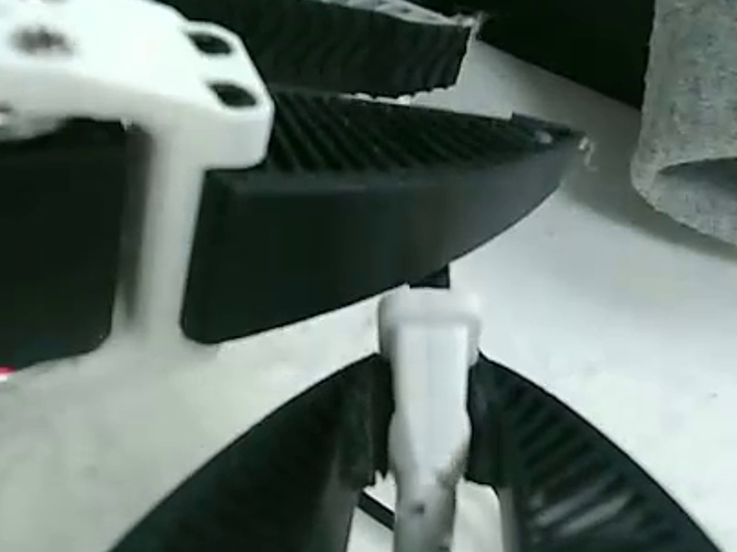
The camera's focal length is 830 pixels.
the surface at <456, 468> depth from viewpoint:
12 centimetres
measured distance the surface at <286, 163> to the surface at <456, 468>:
5 centimetres
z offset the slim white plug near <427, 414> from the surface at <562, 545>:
3 centimetres
